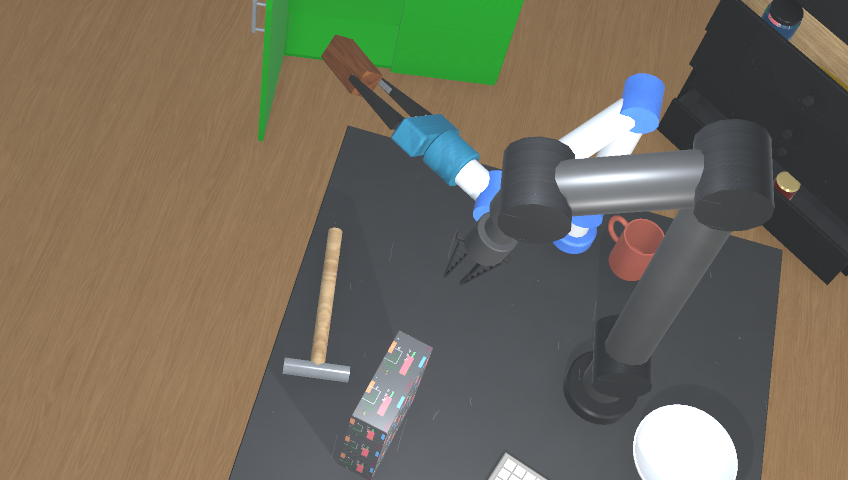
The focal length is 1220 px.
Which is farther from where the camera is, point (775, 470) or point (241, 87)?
point (241, 87)

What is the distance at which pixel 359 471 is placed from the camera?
195.2 cm

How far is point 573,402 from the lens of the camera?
2.06 m

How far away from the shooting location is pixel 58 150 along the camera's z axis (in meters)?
3.11

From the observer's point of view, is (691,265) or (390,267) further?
(390,267)

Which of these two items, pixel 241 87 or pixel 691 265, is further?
pixel 241 87

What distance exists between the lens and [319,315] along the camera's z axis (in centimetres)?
207.3

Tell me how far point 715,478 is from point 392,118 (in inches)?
31.77

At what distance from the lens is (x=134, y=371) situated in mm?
2847

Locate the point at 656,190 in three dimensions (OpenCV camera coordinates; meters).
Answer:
(0.289, -0.061, 1.510)

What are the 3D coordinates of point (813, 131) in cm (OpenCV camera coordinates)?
(94.4, -26.3, 294.8)

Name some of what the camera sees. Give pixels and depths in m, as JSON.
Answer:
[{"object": "hammer", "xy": [323, 322], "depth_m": 2.065}, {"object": "box", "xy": [384, 405], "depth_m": 1.800}]

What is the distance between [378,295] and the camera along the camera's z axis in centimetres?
213.5

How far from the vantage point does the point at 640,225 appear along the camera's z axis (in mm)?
2197

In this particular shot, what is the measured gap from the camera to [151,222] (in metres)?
3.05

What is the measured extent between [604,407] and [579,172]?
64.2 centimetres

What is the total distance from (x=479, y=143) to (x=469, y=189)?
4.631ft

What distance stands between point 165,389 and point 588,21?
166.2 cm
